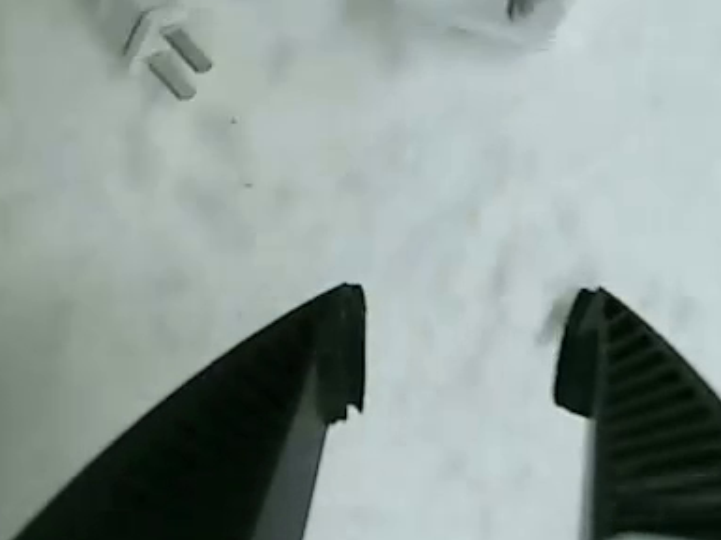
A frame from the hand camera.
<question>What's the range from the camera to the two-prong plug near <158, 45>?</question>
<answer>23.3 cm</answer>
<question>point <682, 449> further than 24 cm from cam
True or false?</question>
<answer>false</answer>
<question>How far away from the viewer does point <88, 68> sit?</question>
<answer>23.9 cm</answer>
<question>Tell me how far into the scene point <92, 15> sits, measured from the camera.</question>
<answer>23.5 cm</answer>
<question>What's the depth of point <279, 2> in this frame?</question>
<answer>23.1 cm</answer>
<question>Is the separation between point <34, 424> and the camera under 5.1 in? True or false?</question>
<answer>false</answer>
